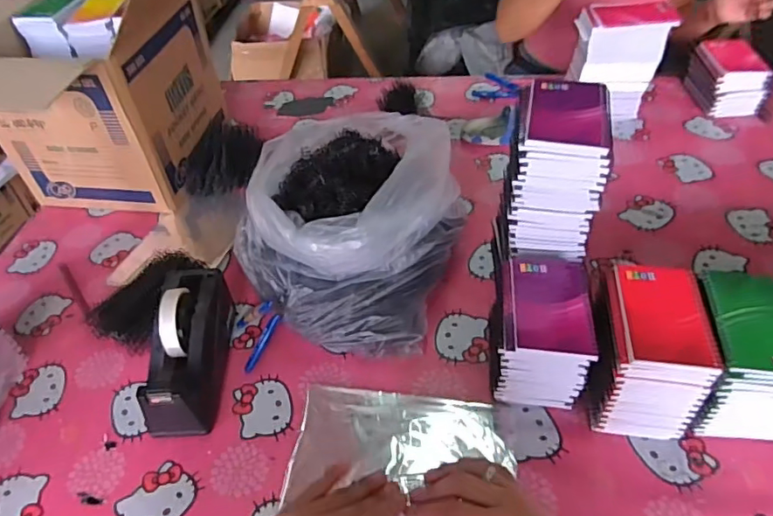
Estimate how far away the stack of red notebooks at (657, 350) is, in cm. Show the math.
Endpoints: (655, 267), (655, 440)
Physical span ≈ 19.8 cm
Apparent span = 440 − 267 = 173 px
Focal length ≈ 530 px
Distance from the camera = focal length × physical span ÷ apparent span = 530 × 19.8 ÷ 173 = 60.7 cm
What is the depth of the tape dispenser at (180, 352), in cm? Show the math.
Endpoints: (204, 268), (171, 437)
Physical span ≈ 22.3 cm
Apparent span = √((204 − 171)² + (437 − 268)²) = 172 px
Distance from the camera = focal length × physical span ÷ apparent span = 530 × 22.3 ÷ 172 = 68.7 cm
